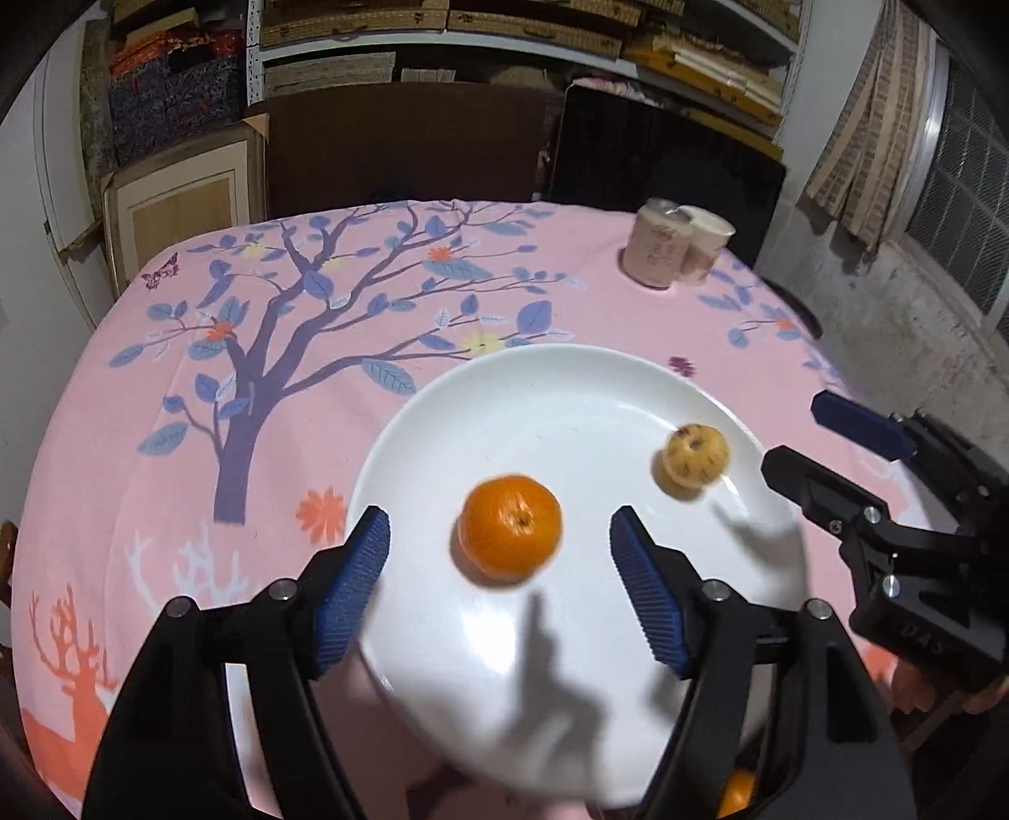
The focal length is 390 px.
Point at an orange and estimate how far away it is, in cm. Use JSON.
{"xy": [511, 527], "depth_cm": 15.7}
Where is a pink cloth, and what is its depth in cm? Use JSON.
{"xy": [188, 378], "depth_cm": 22.9}
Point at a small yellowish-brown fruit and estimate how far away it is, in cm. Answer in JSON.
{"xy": [695, 462], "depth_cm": 19.8}
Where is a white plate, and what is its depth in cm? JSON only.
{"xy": [567, 392], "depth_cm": 24.8}
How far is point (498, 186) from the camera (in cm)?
106.4
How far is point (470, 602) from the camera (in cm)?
16.7
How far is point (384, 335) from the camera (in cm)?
28.5
